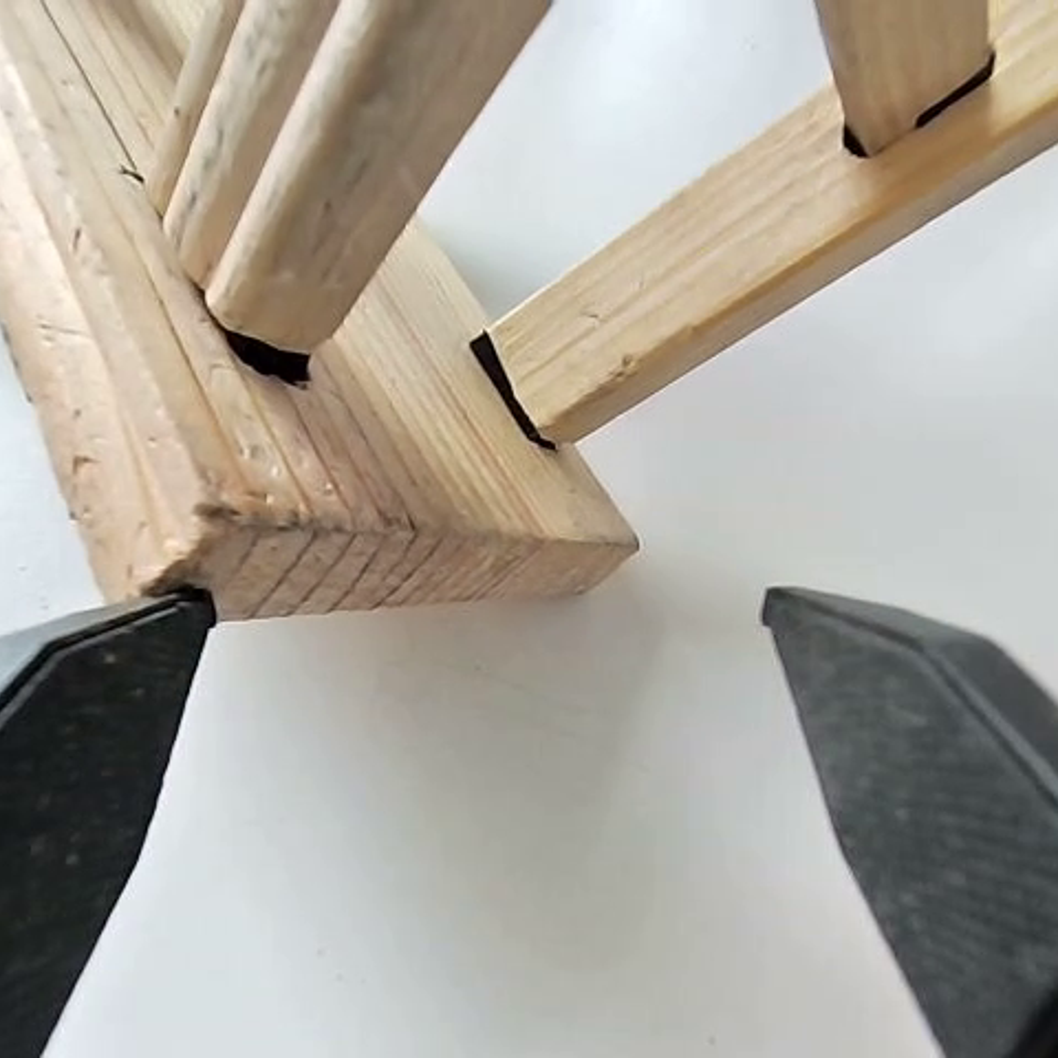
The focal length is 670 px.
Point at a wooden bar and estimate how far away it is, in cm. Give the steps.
Pixel: (792, 210)
Endpoints: (812, 101), (896, 238)
Apparent size = sqrt((896 - 812)^2 + (238 - 101)^2) = 161 px
Real size ≈ 3.2 cm
Distance = focal length * real size / apparent size = 670 * 3.2 / 161 = 13.3 cm
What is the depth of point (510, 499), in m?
0.14
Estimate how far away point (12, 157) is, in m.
0.11
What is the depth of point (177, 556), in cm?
8.1
